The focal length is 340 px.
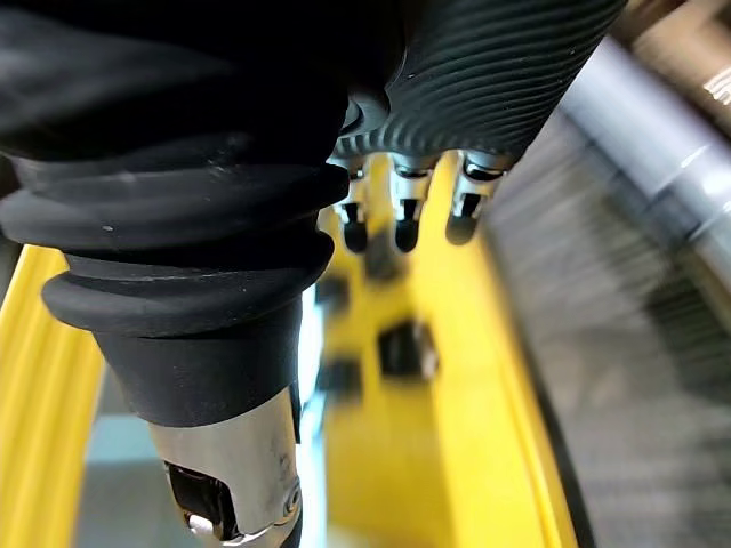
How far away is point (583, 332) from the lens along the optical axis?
22.91 inches

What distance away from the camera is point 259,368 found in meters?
0.077

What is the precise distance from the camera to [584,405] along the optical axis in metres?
0.558

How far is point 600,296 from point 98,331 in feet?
2.236

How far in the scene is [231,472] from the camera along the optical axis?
8.0 cm

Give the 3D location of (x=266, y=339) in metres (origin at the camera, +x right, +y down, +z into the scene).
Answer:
(-0.020, 0.011, 0.075)

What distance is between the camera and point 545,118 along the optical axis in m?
0.110

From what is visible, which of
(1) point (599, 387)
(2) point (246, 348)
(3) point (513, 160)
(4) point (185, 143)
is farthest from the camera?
(1) point (599, 387)

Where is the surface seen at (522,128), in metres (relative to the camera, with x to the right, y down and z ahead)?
(0.051, -0.050, 0.107)

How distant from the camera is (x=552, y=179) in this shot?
67.5cm

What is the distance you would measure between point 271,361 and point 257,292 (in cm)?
2.1

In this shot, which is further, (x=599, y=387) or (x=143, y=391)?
(x=599, y=387)

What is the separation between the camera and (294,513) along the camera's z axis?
10.7 centimetres

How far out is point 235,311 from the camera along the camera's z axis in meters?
0.064

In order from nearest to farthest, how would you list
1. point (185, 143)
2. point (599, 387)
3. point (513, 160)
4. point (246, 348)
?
point (185, 143), point (246, 348), point (513, 160), point (599, 387)

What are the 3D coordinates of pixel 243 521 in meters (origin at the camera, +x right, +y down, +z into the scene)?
(-0.029, 0.060, 0.089)

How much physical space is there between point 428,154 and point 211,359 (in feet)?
0.309

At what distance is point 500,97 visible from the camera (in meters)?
0.089

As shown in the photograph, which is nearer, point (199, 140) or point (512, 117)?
point (199, 140)

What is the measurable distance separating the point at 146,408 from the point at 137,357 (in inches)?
0.42

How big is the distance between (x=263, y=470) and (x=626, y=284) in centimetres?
65.2

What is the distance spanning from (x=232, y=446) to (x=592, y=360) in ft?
2.102

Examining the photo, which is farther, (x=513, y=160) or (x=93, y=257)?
(x=513, y=160)
